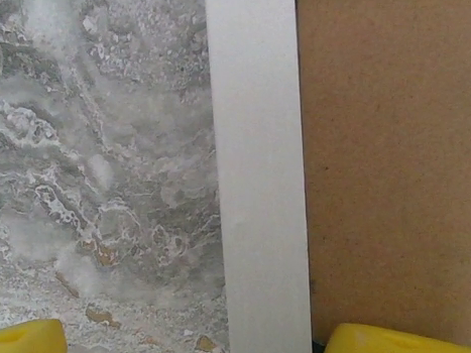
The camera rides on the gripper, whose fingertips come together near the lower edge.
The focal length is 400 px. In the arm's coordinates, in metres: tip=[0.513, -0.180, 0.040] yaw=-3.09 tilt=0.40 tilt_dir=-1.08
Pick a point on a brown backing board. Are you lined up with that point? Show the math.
Brown backing board: at (410, 56)
Where the gripper would land: (220, 307)
Gap right in the image ≈ 0.044 m
Gap up in the image ≈ 0.065 m
Image right, in the arm's axes = (cos(yaw), sin(yaw)) = (cos(-3.09), sin(-3.09)) = (-0.999, -0.052)
Image up, in the arm's axes = (-sin(yaw), cos(yaw)) = (0.052, -0.999)
Move = gap right × image right + gap up × image up = 0.044 × (-0.999, -0.052) + 0.065 × (0.052, -0.999) = (-0.041, -0.067) m
Target = tip + move = (0.513, -0.180) + (-0.041, -0.067) = (0.472, -0.247) m
Length of the move = √((-0.041)² + (-0.067)²) = 0.079 m
Lined up (within 0.02 m)? 0.079 ≥ 0.02, so no
